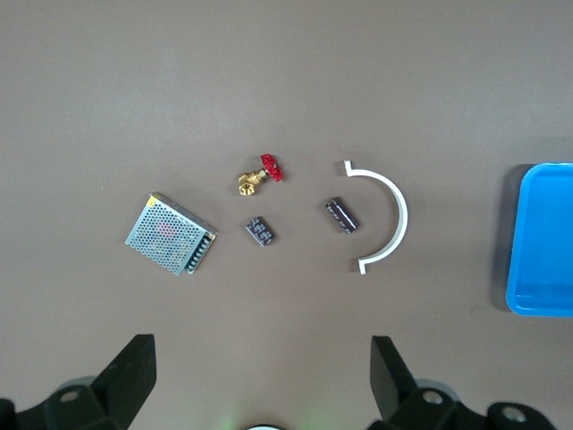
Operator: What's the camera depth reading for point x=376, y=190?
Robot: About 63.4cm from the camera.
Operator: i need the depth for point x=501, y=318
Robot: About 66.7cm.
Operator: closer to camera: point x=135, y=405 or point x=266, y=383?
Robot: Point x=135, y=405, I think.
